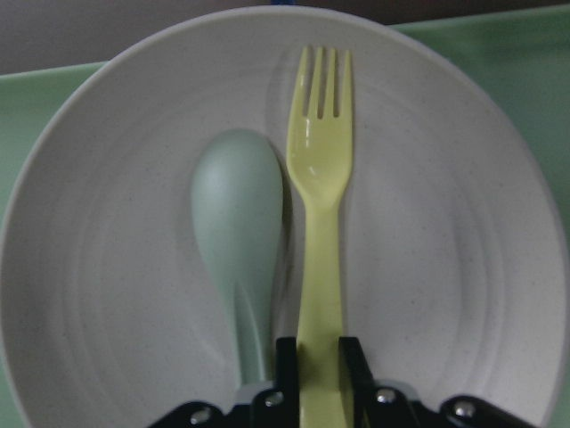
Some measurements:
To line up with the round off-white shallow plate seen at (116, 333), the gripper must shift left.
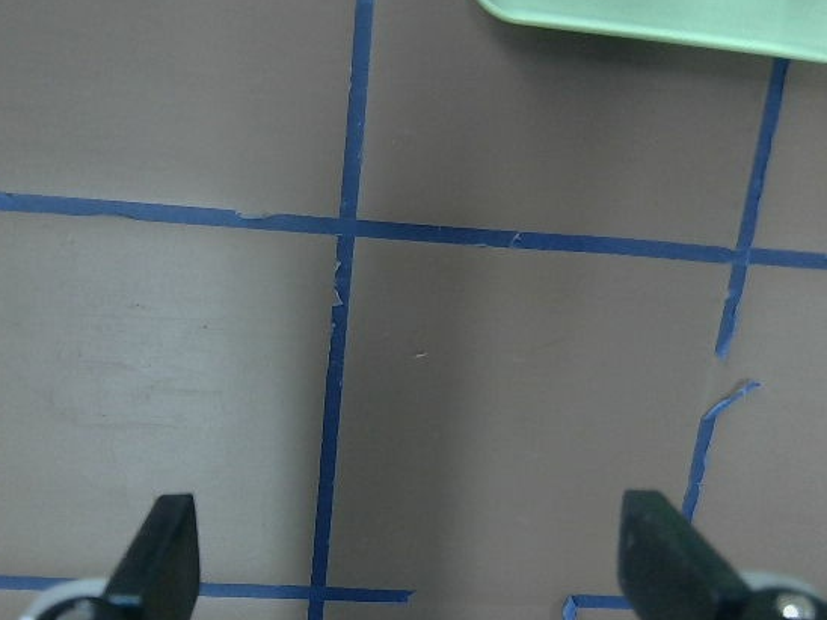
To line up with the light-green tray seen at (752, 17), the gripper must shift right.
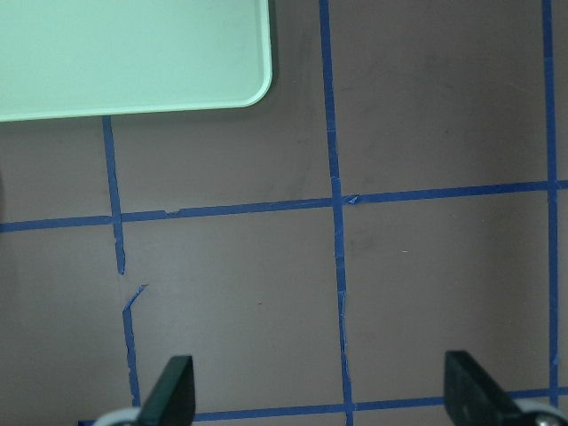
To line up with the light-green tray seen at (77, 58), the gripper must shift left.
